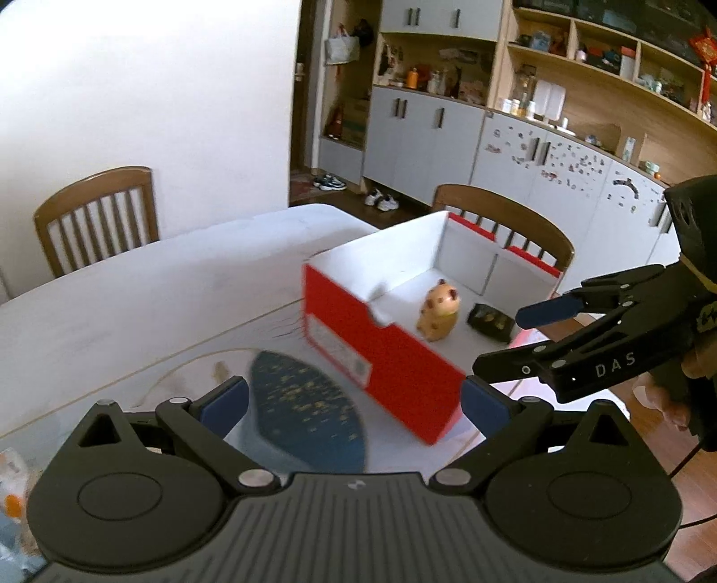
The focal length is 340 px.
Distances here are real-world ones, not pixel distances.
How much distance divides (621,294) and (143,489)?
253 mm

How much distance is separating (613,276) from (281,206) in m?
1.43

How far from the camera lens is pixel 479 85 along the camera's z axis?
1814 mm

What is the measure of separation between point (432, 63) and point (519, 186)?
1.28 m

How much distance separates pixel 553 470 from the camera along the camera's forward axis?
0.179 ft

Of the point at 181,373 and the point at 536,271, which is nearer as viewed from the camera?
the point at 181,373

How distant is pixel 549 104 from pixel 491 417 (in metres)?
2.28

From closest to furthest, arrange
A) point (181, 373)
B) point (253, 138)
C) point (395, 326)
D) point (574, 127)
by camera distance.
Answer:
point (395, 326)
point (181, 373)
point (253, 138)
point (574, 127)

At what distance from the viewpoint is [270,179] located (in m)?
1.35

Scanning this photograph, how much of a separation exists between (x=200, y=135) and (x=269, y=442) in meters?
1.14

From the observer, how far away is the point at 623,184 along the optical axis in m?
1.27

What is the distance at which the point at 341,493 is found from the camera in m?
0.06

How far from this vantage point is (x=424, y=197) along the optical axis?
2356 millimetres

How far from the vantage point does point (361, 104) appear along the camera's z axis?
8.077 ft

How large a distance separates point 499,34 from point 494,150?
0.77 m

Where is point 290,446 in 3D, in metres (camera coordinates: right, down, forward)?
(-0.061, 0.141, 0.293)

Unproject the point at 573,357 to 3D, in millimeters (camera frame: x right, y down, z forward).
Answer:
(108, 29, 138)

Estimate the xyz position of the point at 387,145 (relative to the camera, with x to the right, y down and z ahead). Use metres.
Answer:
(0.257, -1.192, 2.404)

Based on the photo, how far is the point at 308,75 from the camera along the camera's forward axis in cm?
264.3

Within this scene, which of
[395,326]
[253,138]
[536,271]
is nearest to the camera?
[395,326]

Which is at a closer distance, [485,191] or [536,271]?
[536,271]

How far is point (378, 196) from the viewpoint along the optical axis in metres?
2.65

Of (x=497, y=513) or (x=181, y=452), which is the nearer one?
(x=497, y=513)
